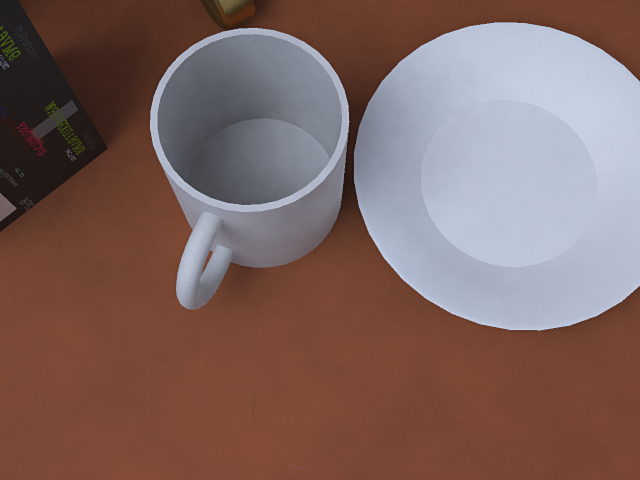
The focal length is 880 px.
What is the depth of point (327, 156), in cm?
45.8
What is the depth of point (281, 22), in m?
0.484
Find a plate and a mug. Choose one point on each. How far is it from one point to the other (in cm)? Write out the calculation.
Plate: at (506, 175), depth ≈ 45.6 cm
Mug: at (250, 151), depth ≈ 45.9 cm
Gap across the image ≈ 13.4 cm
Depth gap = 45.9 - 45.6 = 0.3 cm
Distance = √(gap across the image² + depth gap²) = √(13.4² + 0.3²) = 13.4 cm
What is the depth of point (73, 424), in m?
0.424
